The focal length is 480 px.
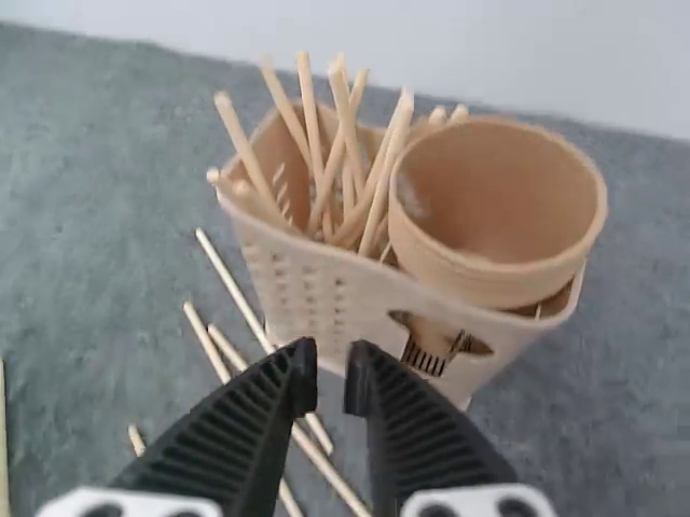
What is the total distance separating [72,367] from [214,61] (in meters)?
0.320

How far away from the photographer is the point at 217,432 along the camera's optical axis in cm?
8.9

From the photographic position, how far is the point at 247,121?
444mm

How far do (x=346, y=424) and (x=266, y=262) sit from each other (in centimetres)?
13.4

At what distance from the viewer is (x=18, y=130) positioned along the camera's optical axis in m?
0.422

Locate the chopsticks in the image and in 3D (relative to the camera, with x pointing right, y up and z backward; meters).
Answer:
(314, 133), at (-0.020, 0.061, -0.233)

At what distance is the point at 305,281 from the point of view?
0.225m

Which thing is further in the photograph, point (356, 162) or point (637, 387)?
point (637, 387)

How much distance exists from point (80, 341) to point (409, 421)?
300 mm

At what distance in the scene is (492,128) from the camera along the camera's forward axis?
7.94 inches

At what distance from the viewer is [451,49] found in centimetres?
44.0

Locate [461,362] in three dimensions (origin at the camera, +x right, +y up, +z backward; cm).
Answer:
(5.1, -4.9, -23.1)

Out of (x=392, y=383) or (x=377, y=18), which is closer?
(x=392, y=383)

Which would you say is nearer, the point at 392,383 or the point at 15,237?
the point at 392,383

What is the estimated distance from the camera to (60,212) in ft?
1.239

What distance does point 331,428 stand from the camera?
0.303 m

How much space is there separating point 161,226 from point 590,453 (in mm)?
337

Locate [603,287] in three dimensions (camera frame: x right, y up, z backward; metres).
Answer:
(0.186, -0.021, -0.367)
